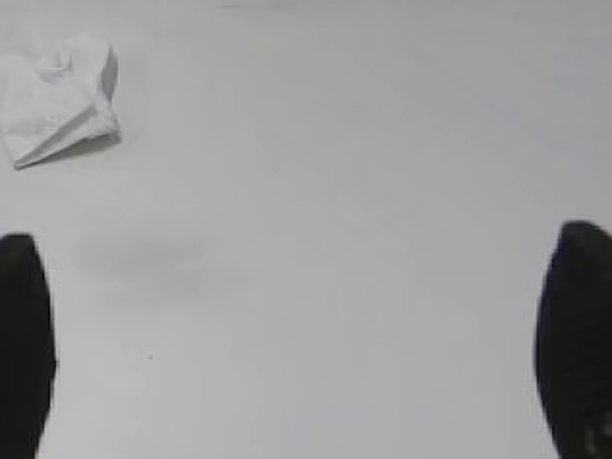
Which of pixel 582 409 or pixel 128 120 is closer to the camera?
pixel 582 409

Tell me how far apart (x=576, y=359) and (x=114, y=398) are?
9.61 inches

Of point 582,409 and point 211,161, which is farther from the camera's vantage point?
point 211,161

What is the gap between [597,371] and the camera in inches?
4.15

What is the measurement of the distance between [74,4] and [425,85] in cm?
16.4

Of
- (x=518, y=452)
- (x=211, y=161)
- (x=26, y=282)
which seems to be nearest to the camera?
(x=26, y=282)

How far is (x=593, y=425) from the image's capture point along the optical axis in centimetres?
10.8

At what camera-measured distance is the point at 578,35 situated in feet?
1.35

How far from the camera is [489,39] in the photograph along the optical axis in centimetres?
41.1

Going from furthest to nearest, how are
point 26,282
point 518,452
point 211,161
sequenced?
point 211,161 > point 518,452 > point 26,282

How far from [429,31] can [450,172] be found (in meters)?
0.07

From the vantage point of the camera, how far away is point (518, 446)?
32.3cm

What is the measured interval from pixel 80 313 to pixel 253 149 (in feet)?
0.30

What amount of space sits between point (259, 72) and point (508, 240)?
0.13 metres

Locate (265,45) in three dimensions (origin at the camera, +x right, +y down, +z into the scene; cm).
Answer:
(-1.8, -8.1, 41.1)

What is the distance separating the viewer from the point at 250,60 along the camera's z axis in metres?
0.41

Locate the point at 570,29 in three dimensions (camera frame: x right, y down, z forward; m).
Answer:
(0.118, -0.088, 0.414)

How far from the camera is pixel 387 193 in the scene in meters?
0.37

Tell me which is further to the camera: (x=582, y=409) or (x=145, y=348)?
(x=145, y=348)

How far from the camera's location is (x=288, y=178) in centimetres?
37.6

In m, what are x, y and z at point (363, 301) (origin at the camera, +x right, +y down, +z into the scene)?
(0.021, 0.026, 0.349)

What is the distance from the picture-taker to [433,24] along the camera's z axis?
0.42 metres
